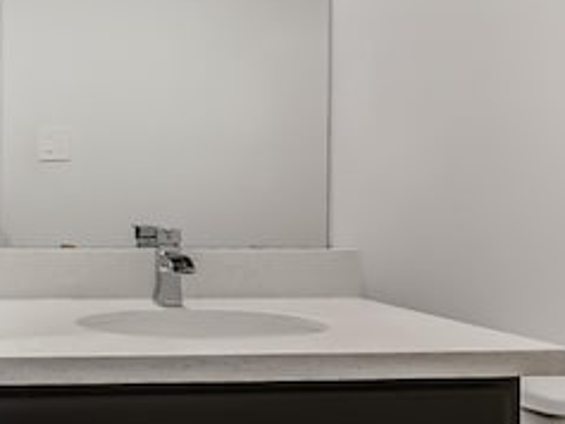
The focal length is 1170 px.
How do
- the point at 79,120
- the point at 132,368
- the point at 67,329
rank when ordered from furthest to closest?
1. the point at 79,120
2. the point at 67,329
3. the point at 132,368

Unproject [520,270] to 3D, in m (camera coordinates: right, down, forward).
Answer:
(0.47, 0.12, 2.30)

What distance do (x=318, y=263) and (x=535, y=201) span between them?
1.51ft

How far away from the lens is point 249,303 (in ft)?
6.77

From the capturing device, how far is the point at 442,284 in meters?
2.28

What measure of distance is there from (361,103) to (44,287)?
695mm

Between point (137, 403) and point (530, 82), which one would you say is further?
point (530, 82)

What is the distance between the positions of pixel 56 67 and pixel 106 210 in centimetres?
27

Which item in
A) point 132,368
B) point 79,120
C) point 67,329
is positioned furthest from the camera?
point 79,120

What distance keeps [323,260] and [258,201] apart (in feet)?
0.54

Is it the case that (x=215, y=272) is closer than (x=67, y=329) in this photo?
No

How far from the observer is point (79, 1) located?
2153mm

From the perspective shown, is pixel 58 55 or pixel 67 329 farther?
pixel 58 55

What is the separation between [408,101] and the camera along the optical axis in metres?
2.27

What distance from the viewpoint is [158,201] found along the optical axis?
7.05 ft

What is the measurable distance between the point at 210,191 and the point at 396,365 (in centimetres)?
84

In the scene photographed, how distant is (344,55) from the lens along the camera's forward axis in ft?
7.38

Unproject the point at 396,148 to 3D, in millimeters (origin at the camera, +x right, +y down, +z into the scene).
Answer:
(219, -120, 2269)

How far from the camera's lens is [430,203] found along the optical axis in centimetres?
227

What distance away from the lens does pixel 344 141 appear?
2.24m

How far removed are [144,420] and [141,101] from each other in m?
0.93

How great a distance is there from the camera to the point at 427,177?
2.27 m

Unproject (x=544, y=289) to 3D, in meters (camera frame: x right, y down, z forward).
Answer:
(0.51, 0.15, 2.31)
